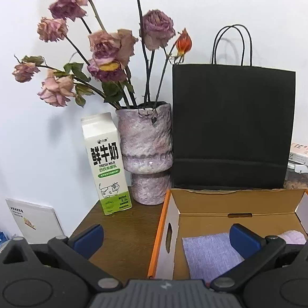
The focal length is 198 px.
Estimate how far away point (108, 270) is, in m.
0.319
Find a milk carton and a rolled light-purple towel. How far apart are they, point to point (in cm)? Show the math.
Milk carton: at (105, 164), depth ~ 41.9 cm
Rolled light-purple towel: at (292, 237), depth ~ 27.8 cm
Offset in the image plane ~ 37.3 cm
Depth offset = 41.9 - 27.8 = 14.1 cm
Distance = sqrt(offset in the image plane**2 + depth offset**2) = sqrt(37.3**2 + 14.1**2) = 39.9 cm
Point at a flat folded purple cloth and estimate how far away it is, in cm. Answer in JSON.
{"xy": [207, 254], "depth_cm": 33.3}
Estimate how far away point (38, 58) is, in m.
0.323
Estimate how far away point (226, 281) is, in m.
0.060
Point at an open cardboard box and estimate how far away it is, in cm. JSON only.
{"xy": [239, 204], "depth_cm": 41.9}
